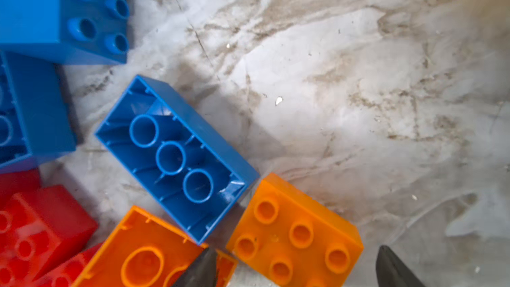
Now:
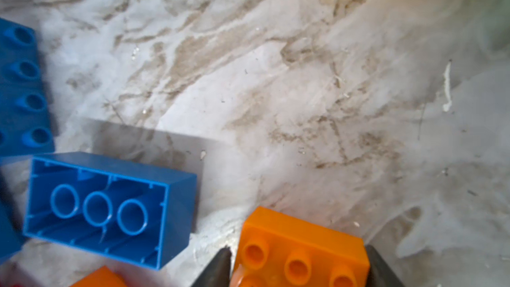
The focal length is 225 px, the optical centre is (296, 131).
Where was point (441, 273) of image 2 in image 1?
[482, 257]
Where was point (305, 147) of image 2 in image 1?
[381, 116]
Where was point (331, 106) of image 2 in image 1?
[415, 83]
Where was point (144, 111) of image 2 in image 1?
[227, 46]
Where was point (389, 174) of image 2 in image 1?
[455, 158]
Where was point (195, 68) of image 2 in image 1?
[289, 16]
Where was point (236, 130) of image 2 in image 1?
[317, 84]
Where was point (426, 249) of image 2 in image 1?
[473, 233]
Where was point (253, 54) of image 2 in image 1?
[350, 16]
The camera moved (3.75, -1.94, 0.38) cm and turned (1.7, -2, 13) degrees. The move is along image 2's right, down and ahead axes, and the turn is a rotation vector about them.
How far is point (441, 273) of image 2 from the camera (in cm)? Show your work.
In image 1: (482, 257)
Lens distortion: small, but non-square pixels can throw off triangulation
Estimated depth ≈ 9.3 cm
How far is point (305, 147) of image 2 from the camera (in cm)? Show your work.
In image 1: (381, 116)
Lens distortion: small
Corrected for the turn = (381, 116) rotated by (-1.7, 2, -13) degrees = (385, 103)
Shift in x = 385 − 305 = 80 px
Pixels from centre = 385 − 296 = 89 px
Depth = (focal length × move right − pixels from centre × move ahead) / shift = (225 × 3.75 − 89 × 0.38) / 80 = (843.75 − 33.82) / 80 = 809.93 / 80 = 10.1 cm
